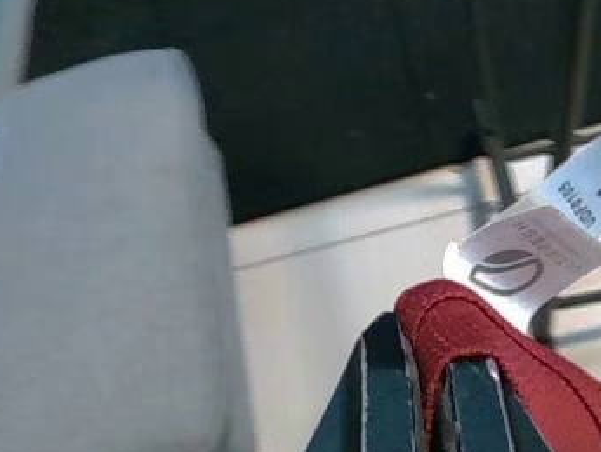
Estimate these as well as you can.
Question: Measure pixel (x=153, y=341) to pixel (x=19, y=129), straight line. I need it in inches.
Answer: Estimated: 14.7 inches.

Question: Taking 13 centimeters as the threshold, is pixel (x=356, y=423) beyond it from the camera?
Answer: No.

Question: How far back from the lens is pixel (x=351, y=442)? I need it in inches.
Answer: Roughly 3.1 inches.

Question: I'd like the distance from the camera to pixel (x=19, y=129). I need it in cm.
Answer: About 88.6 centimeters from the camera.

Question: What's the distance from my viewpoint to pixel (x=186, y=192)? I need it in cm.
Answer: About 76.2 centimeters from the camera.

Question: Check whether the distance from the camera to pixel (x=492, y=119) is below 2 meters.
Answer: Yes.

